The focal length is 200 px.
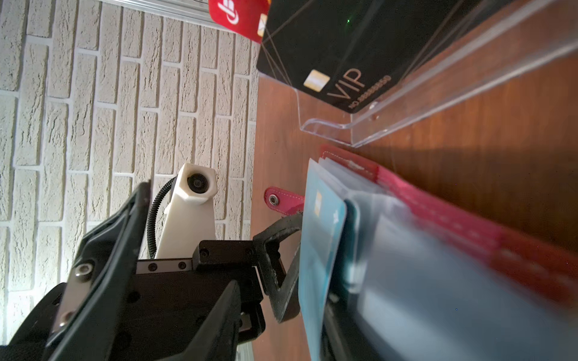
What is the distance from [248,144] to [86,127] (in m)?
0.381

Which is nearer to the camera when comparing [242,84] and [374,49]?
[374,49]

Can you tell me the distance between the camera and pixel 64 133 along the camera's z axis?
464mm

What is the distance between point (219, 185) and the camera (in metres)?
0.559

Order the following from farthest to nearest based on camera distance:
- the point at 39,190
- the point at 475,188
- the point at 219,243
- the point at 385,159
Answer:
the point at 39,190 > the point at 219,243 > the point at 385,159 > the point at 475,188

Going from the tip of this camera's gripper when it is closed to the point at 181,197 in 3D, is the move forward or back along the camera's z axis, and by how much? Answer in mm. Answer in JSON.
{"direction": "forward", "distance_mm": 91}

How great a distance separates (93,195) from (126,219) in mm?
544

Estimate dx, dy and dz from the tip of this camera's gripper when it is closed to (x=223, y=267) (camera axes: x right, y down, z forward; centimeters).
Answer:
(-4.2, 1.7, 6.7)

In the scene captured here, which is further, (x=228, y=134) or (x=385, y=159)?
(x=228, y=134)

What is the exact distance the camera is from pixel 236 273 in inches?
6.48

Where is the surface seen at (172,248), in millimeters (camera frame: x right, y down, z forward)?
(-87, 57, 169)

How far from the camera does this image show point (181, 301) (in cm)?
12.9

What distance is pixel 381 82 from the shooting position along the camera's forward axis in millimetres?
80

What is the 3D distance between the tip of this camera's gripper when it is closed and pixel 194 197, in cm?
12.4

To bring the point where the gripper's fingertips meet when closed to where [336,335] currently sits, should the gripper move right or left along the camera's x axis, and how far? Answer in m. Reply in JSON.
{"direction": "right", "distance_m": 0.021}

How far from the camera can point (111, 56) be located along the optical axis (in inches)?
19.36

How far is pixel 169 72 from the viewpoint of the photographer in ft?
1.725

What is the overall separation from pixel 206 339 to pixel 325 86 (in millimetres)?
99

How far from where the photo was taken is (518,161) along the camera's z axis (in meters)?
0.046

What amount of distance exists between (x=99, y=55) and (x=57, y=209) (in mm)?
351

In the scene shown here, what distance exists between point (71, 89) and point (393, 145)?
2.220 ft

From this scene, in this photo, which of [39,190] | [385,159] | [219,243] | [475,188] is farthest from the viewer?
[39,190]

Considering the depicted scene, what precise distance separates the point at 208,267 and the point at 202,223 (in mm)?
46

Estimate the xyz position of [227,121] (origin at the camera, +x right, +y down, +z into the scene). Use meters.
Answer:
(-0.138, -0.142, 0.564)

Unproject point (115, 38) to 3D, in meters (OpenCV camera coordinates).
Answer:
(-0.395, -0.316, 0.495)

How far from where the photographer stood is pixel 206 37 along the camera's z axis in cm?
55.2

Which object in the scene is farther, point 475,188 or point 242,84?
point 242,84
